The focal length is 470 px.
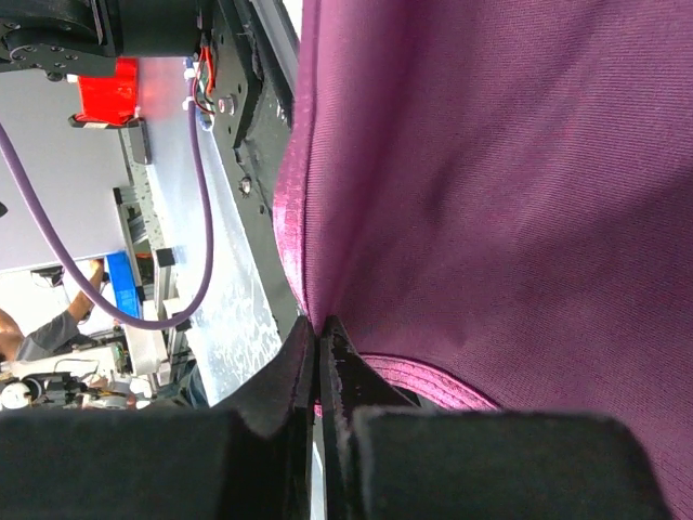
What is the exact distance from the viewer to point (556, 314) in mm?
132

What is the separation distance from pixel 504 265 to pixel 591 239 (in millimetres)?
28

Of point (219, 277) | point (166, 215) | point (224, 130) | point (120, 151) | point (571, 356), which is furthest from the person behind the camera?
point (120, 151)

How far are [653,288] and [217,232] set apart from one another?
0.382 metres

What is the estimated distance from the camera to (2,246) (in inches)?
74.22

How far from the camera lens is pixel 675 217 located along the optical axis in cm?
10.1

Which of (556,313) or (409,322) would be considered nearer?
(556,313)

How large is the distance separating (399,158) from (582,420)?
4.76 inches

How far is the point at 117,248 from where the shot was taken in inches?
82.84

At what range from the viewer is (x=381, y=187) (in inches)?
5.79

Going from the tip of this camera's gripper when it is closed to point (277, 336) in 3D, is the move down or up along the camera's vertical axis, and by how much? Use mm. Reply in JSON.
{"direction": "down", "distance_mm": 35}

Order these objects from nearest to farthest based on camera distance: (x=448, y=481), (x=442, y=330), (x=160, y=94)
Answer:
(x=448, y=481) → (x=442, y=330) → (x=160, y=94)

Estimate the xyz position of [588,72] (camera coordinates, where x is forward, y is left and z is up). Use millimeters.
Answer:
(110, -55, 43)

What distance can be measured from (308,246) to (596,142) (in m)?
0.074

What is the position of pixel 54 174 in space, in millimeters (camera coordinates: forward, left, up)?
(2021, 1309, 382)

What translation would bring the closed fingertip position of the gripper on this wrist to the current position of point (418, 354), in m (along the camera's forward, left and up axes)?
(0.018, -0.034, -0.014)

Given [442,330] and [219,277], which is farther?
[219,277]

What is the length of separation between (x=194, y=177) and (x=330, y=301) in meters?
0.398

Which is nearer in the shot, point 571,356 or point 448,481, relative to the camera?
point 448,481

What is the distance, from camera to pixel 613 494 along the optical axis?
30mm

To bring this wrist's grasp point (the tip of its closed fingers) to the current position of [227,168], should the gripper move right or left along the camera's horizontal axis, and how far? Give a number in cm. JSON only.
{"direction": "left", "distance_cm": 8.4}

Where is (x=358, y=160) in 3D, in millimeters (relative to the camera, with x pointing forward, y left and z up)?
(136, -3, 29)

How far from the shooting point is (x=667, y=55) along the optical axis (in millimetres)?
98

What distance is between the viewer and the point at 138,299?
2085 millimetres

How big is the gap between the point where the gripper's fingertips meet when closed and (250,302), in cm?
24.4

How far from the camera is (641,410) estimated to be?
0.112 meters
